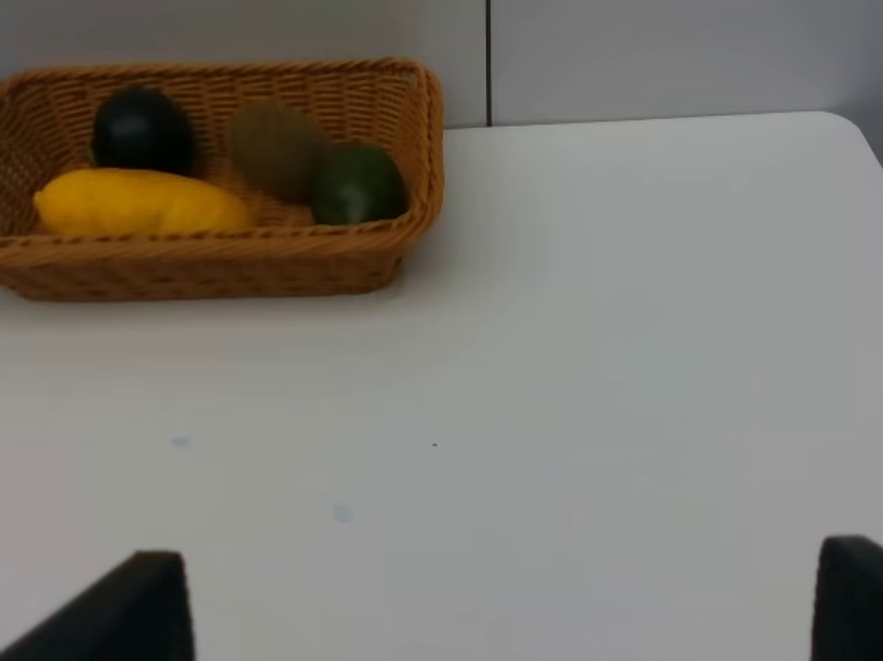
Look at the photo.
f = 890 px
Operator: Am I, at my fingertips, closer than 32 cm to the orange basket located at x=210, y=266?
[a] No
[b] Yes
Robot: [a]
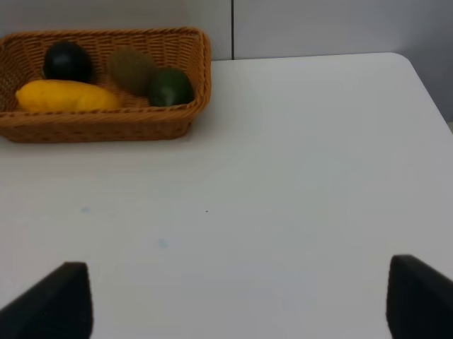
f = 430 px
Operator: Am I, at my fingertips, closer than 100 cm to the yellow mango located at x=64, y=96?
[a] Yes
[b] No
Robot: [a]
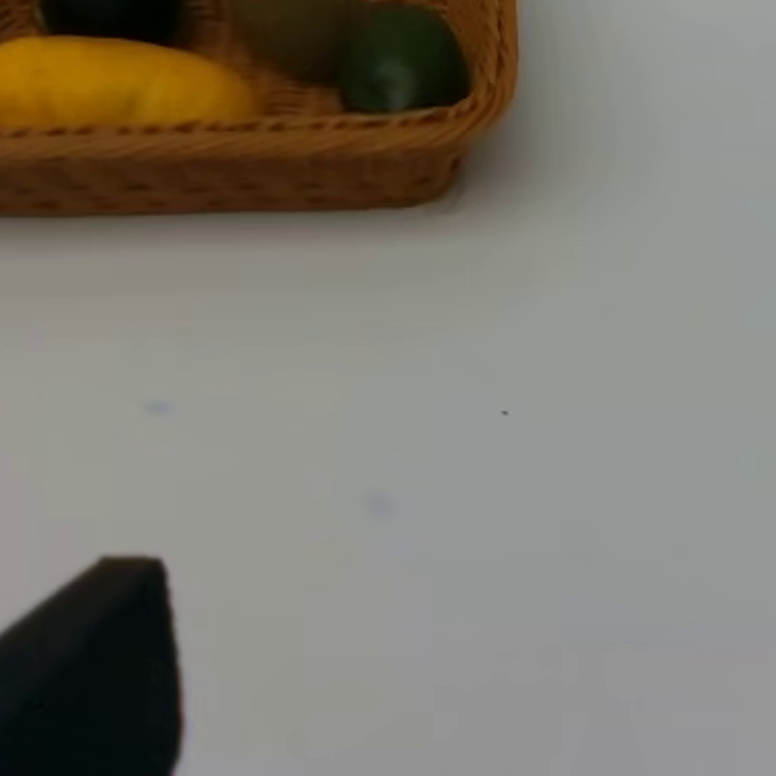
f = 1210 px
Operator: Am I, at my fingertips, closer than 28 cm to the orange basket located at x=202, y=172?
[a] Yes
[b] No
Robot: [b]
